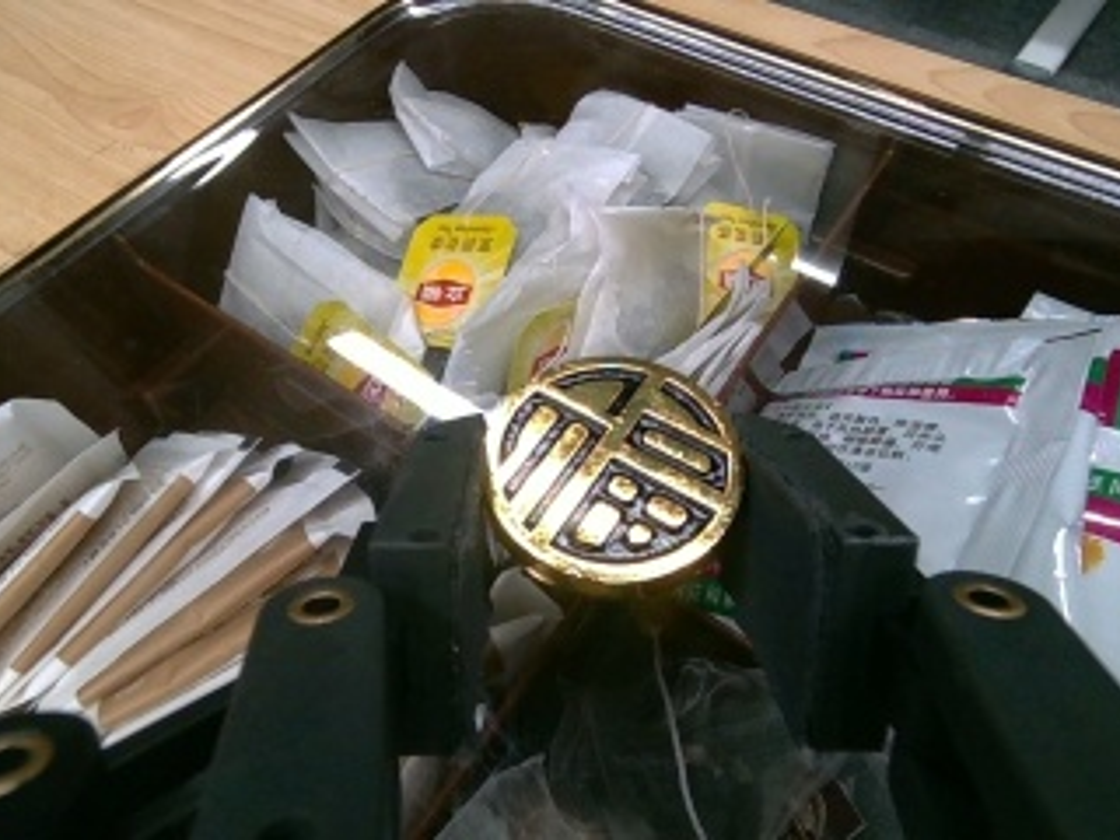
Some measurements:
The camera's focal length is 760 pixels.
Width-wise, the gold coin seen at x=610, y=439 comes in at 3 centimetres.
